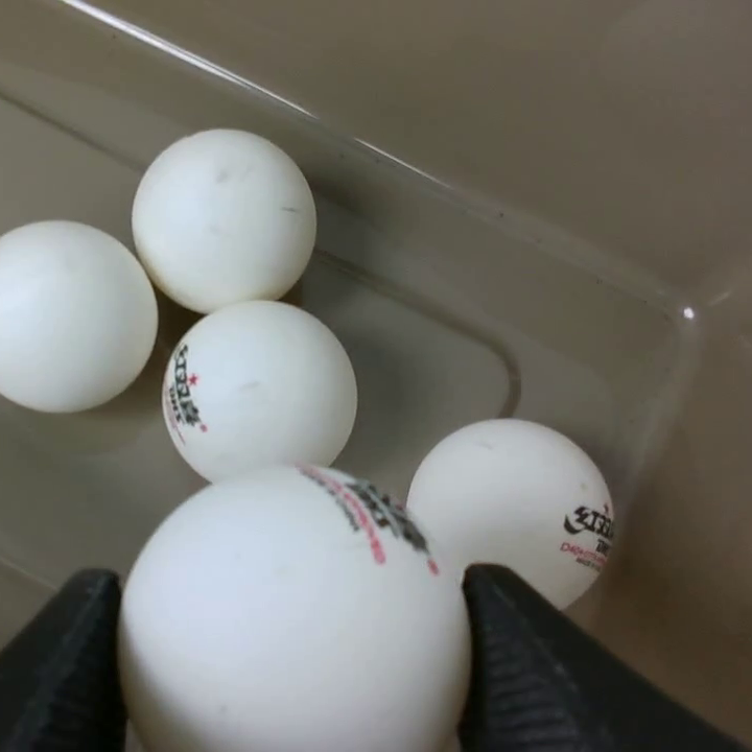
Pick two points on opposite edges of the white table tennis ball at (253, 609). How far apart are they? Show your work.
Real size: about 3.7 cm
Opposite edges: (121, 609), (465, 609)
Apparent size = 465 - 121 = 344 px
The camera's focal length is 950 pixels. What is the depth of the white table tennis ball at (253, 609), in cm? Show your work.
Depth = focal length * real size / apparent size = 950 * 3.7 / 344 = 10.2 cm
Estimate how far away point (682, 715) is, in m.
0.081
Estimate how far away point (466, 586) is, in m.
0.110
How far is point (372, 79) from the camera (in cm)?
22.3
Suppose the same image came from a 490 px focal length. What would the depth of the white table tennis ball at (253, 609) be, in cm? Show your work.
Depth = focal length * real size / apparent size = 490 * 3.7 / 344 = 5.3 cm
